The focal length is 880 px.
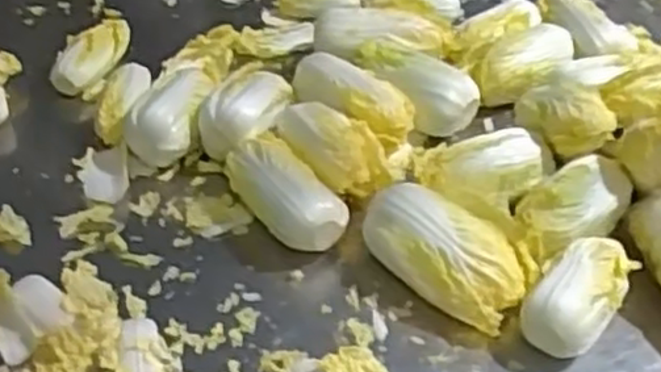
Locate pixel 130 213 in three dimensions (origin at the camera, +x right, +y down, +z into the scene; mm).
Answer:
(-198, 27, 860)

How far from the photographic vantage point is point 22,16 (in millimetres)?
1164

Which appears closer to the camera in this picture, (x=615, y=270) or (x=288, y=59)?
(x=615, y=270)

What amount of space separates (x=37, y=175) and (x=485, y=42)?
53.0cm

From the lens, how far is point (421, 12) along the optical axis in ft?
3.54

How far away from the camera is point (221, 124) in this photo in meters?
0.89

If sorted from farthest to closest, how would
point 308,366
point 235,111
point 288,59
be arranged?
point 288,59, point 235,111, point 308,366

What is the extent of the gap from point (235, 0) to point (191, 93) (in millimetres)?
325

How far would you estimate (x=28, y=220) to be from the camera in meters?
0.85

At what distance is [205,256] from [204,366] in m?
0.13

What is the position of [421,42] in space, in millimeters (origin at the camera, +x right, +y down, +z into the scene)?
(106, -170, 1051)

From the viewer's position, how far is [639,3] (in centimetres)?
125.8

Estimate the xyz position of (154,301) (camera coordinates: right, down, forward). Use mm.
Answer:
(-157, 103, 774)

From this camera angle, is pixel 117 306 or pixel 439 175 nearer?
pixel 117 306

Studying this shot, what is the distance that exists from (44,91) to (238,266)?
0.39 meters

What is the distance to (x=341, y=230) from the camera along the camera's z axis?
819mm

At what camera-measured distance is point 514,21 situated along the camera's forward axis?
1081 millimetres

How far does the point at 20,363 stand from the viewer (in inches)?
28.10

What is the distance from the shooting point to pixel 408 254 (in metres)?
0.78

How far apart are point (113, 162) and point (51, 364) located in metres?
0.27

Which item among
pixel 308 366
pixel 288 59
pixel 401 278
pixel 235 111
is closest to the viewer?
pixel 308 366

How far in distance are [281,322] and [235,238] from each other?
11.0cm

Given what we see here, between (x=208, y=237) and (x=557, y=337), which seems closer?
(x=557, y=337)
